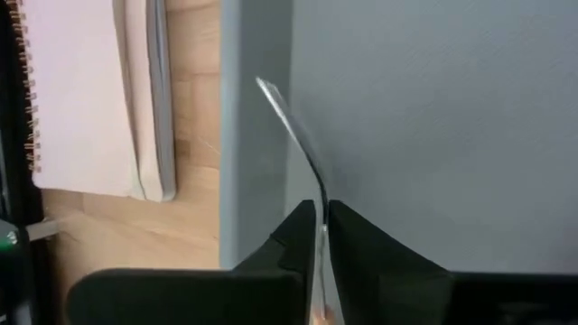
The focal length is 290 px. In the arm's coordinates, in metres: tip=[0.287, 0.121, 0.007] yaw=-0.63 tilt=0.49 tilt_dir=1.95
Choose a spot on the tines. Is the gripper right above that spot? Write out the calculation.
Tines: at (271, 93)
Spot straight below the gripper: (330, 207)
Error right in the image ≈ -0.023 m
Error up in the image ≈ 0.048 m
Image right, in the arm's axes = (cos(yaw), sin(yaw)) = (cos(-0.63), sin(-0.63)) = (0.808, -0.589)
Image up, in the arm's axes = (-sin(yaw), cos(yaw)) = (0.589, 0.808)
Move = error right × image right + error up × image up = -0.023 × (0.808, -0.589) + 0.048 × (0.589, 0.808) = (0.010, 0.052) m
Target = tip + move = (0.287, 0.121) + (0.010, 0.052) = (0.297, 0.173) m
Distance to move = √(0.010² + 0.052²) = 0.053 m
Lined up (within 0.02 m)? 0.053 ≥ 0.02, so no
